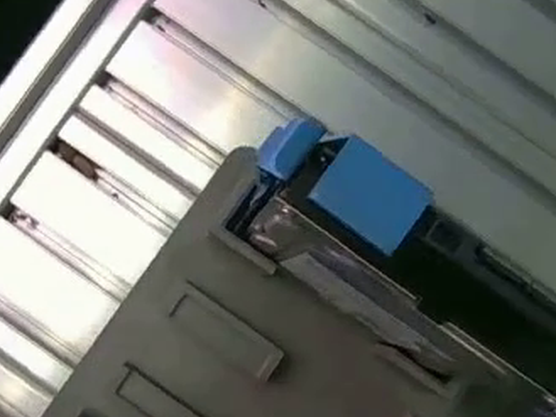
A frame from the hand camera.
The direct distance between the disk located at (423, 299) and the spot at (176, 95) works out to 0.195 metres.
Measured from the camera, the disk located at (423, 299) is 0.177 metres away.
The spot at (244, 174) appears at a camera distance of 0.321 metres.
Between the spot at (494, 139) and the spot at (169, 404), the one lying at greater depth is the spot at (494, 139).
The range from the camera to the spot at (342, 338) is 0.318 metres.
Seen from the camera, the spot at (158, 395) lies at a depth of 0.301 metres.
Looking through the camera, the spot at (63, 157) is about 0.327 metres away.
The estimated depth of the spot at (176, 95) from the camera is 0.332 metres.
